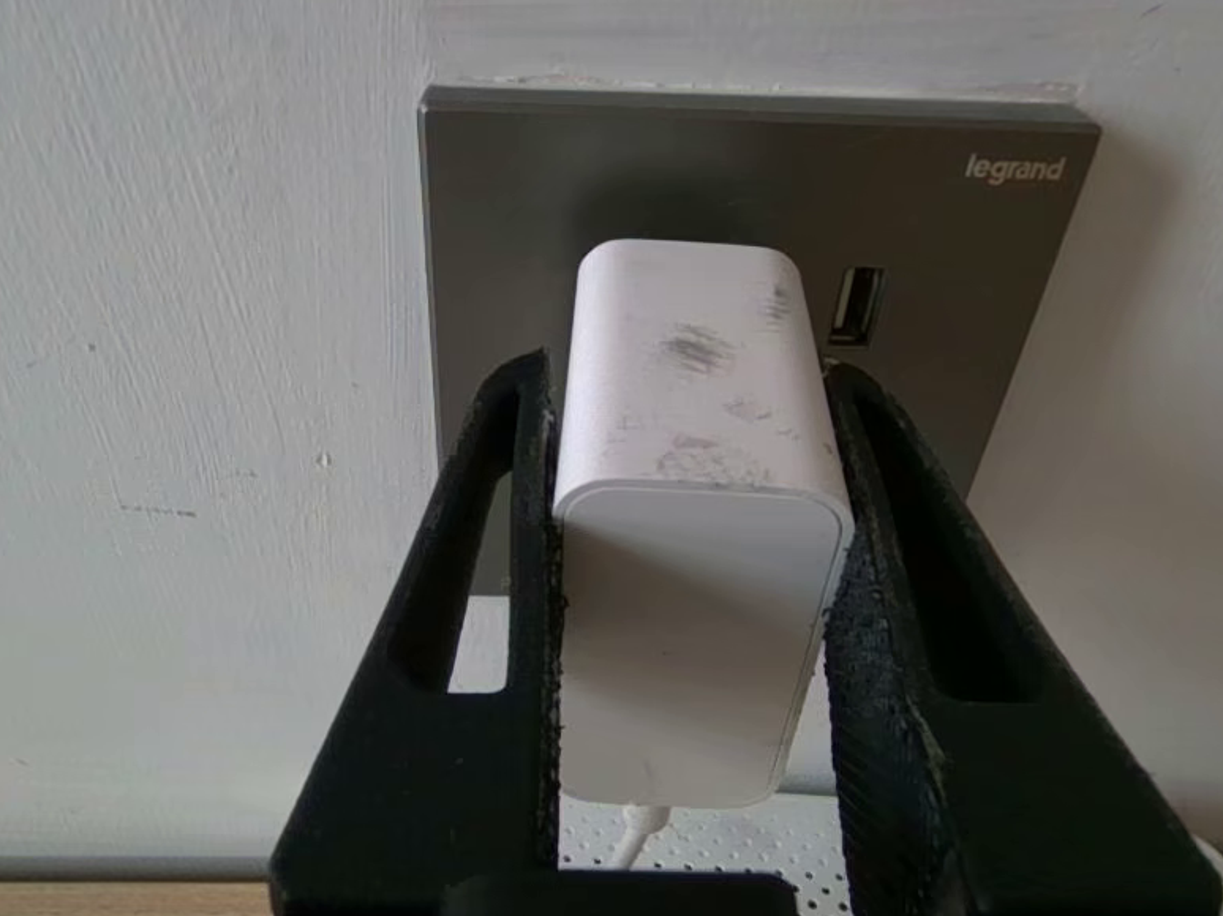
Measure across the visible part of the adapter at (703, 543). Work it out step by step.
Actual span ≈ 7.0 cm
Edge pixels: (697, 242), (710, 807)
Span in pixels = √((710 - 697)² + (807 - 242)²) = 565 px
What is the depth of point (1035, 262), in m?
0.139
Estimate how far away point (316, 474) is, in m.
0.168
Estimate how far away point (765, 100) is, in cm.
12.7
